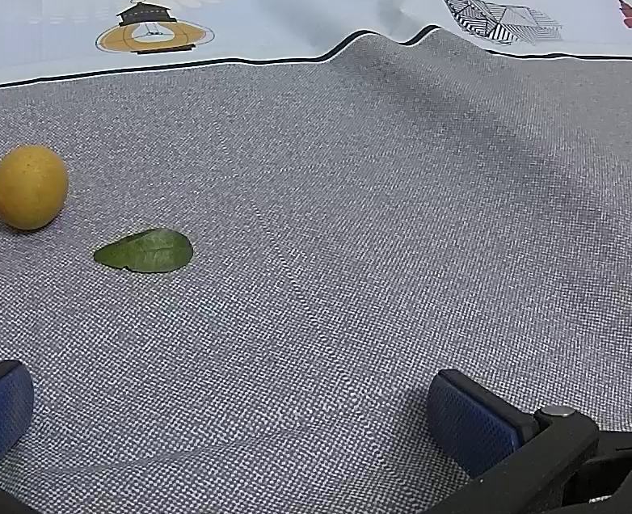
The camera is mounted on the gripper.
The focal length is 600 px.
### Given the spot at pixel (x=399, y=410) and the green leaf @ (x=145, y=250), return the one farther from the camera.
the green leaf @ (x=145, y=250)

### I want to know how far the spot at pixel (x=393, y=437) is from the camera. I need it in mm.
147 millimeters

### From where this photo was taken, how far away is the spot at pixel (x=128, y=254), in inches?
7.3 inches

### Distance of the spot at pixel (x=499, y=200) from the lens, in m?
0.229 meters

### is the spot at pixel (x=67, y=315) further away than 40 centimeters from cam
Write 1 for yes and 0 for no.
0

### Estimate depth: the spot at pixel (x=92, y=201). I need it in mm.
204 millimeters

